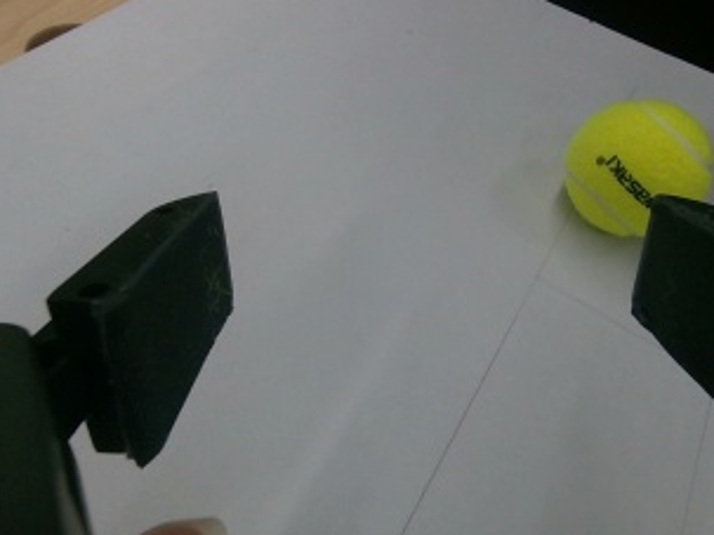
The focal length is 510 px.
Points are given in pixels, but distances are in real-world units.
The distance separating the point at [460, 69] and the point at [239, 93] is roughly 14 cm.
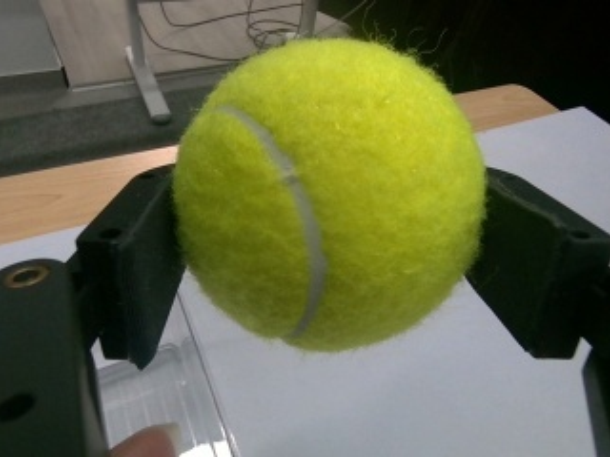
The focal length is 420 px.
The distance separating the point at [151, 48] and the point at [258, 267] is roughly 201 cm.
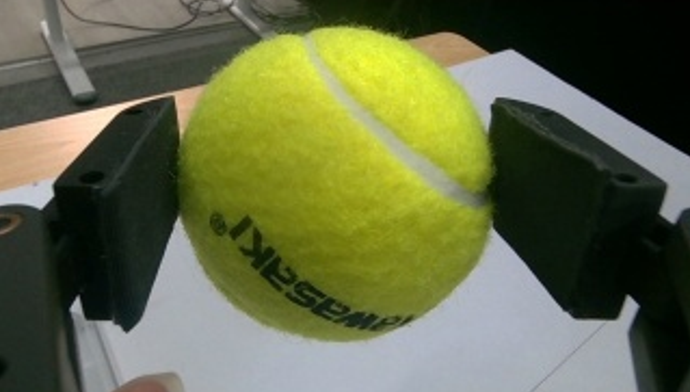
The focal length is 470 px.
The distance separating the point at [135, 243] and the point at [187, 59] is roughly 181 cm.
